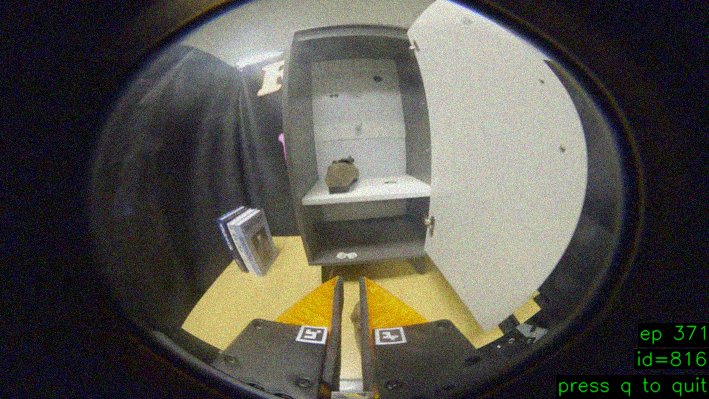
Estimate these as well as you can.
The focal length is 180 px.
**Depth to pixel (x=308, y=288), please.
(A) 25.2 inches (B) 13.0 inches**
B

